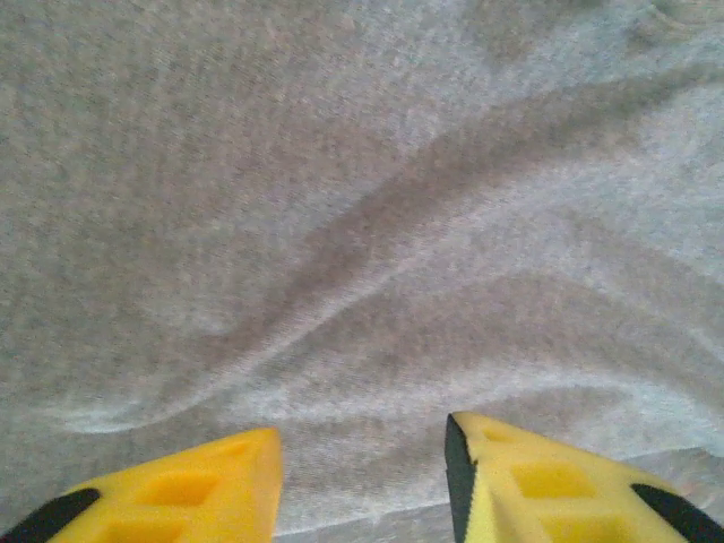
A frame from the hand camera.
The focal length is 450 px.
Guess how far the cloth near x=373, y=249 is from the lens. Report lengths in m.
Answer:
0.164 meters
Distance of point x=31, y=429 from camera < 0.07 meters? (Y/N)
Answer:
N
closer one? point x=246, y=395 / point x=186, y=485
Answer:
point x=186, y=485
Report the depth value at point x=354, y=430. Report lengths in m.
Answer:
0.177 meters
How far would I have to move to get from the cloth near x=373, y=249 to point x=246, y=395 in a straight line (m)?
Answer:
0.070 meters
Let me know the depth of point x=264, y=316. Report lengths in m.
Answer:
0.156 meters
How far does the camera sit from point x=539, y=43 (m)?
Answer:
0.170 meters
camera to point x=567, y=326 distance pls
Report lengths in m.
Answer:
0.206 meters
